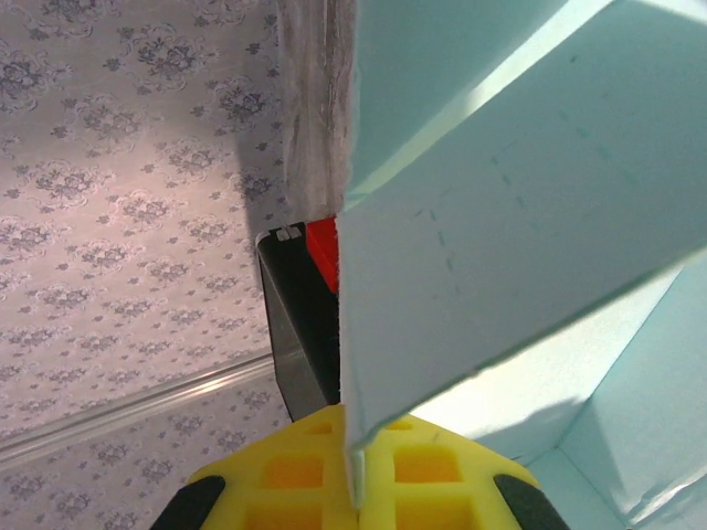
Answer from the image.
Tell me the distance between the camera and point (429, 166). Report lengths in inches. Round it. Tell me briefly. Approximately 4 inches.
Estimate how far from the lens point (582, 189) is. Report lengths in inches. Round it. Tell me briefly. About 3 inches from the camera.
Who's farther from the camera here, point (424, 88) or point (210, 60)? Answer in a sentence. It's point (210, 60).
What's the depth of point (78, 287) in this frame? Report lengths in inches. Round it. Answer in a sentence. Point (78, 287) sits about 22 inches away.
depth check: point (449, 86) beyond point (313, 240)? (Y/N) N
